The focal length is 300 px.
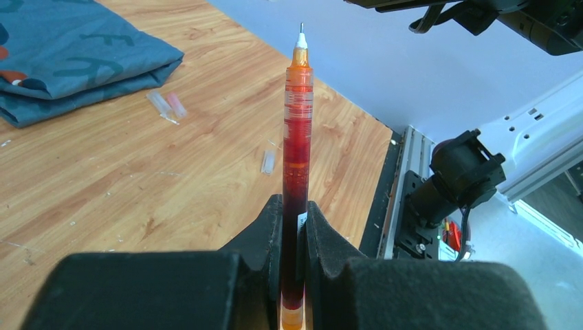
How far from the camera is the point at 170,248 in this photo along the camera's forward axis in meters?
0.272

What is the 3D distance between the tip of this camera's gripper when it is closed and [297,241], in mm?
40

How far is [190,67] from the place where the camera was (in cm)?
47.5

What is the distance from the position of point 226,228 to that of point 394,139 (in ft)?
1.571

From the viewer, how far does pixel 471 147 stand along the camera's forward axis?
40.3 centimetres

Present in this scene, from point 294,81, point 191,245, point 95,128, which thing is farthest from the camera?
point 95,128

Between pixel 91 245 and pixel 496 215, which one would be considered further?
pixel 496 215

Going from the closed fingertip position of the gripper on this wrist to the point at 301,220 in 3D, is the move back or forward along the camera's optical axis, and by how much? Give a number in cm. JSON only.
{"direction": "back", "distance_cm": 3.9}

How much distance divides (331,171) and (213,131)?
187mm

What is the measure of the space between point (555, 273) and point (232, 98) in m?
0.701

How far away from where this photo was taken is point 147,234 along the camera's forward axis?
0.887 ft

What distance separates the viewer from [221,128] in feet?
1.352

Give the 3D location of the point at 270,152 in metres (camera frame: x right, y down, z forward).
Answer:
(-0.038, -0.023, 0.427)

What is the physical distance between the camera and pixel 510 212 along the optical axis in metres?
0.672

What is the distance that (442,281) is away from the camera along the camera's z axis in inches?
1.30

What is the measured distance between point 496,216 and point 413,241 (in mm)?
318

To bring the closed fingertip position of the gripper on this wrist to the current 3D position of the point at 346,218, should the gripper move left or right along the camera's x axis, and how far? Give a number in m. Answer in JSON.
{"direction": "right", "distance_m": 0.068}

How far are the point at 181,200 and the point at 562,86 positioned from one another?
1.560ft

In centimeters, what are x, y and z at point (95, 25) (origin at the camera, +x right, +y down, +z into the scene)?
(-26.0, -18.5, 37.9)

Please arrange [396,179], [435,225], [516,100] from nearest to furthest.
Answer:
[435,225] < [396,179] < [516,100]

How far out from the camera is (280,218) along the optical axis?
0.110m

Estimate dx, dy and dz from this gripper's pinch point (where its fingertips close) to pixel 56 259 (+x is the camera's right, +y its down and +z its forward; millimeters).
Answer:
(-184, 52, 77)

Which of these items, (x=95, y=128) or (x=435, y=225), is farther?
(x=435, y=225)

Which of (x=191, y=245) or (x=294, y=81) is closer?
(x=294, y=81)

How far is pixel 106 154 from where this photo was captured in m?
0.304

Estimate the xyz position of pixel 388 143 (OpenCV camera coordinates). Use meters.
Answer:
(0.192, -0.052, 0.624)

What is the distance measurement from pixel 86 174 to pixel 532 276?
0.705m
